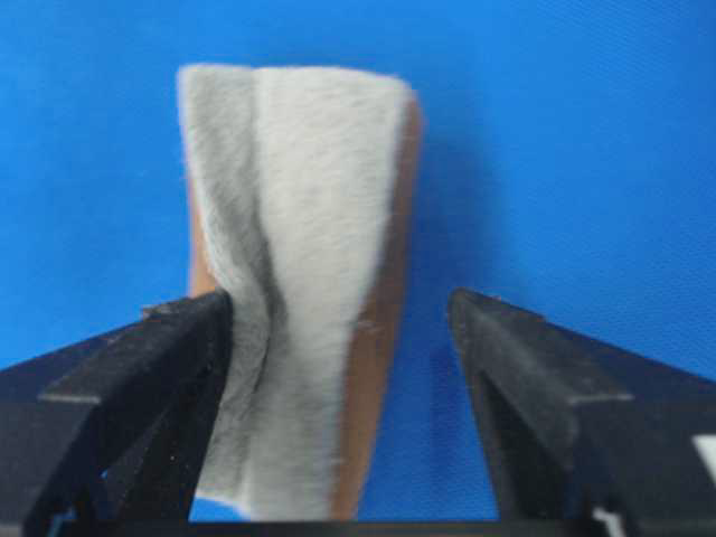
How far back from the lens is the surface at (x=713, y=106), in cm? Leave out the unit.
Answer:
18.6
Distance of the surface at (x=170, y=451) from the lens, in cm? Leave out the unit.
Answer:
12.7
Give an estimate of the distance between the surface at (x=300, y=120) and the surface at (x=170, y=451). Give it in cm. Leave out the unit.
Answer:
6.9
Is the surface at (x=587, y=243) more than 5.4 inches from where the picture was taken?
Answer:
yes
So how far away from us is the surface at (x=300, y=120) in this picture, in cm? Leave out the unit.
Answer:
14.8
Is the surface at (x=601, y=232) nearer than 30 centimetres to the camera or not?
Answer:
yes
